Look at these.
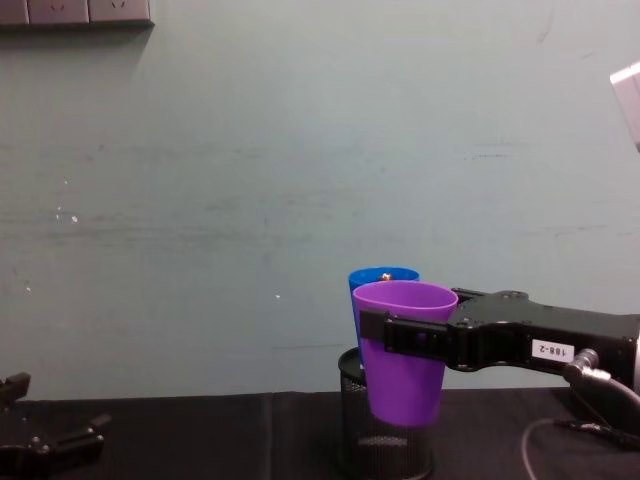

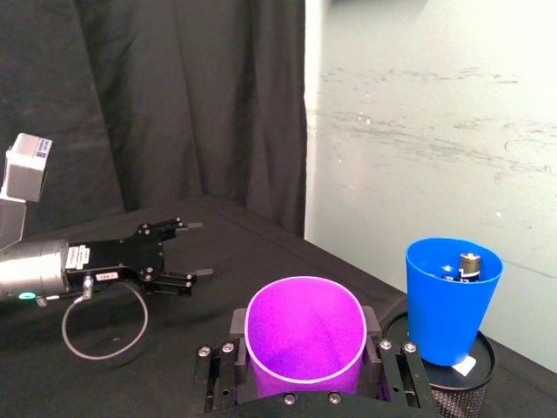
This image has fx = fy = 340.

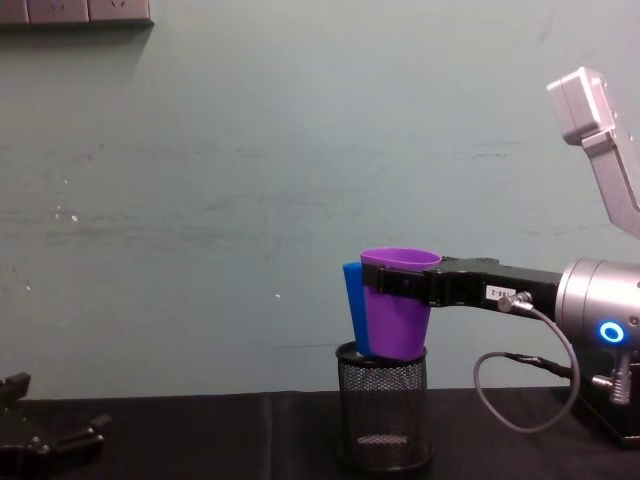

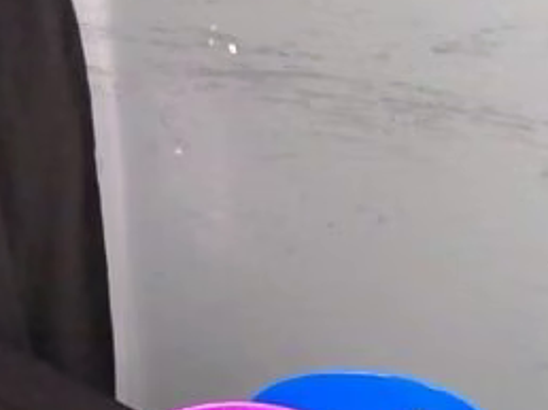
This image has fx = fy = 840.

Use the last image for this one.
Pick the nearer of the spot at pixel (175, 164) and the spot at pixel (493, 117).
the spot at pixel (493, 117)

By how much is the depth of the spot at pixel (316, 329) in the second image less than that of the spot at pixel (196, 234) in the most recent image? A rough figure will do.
74 cm

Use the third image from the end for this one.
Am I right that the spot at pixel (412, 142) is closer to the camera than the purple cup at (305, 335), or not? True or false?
false

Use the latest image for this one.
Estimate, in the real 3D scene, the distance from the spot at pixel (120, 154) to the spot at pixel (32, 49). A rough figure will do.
around 16 cm

